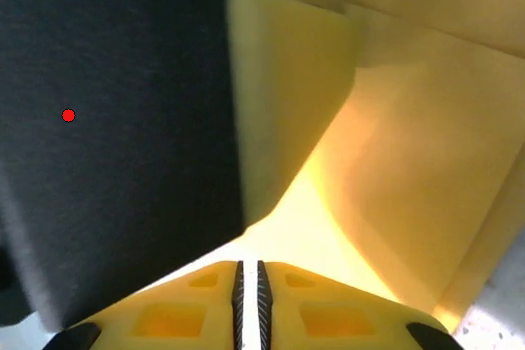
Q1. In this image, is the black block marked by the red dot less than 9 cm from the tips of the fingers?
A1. yes

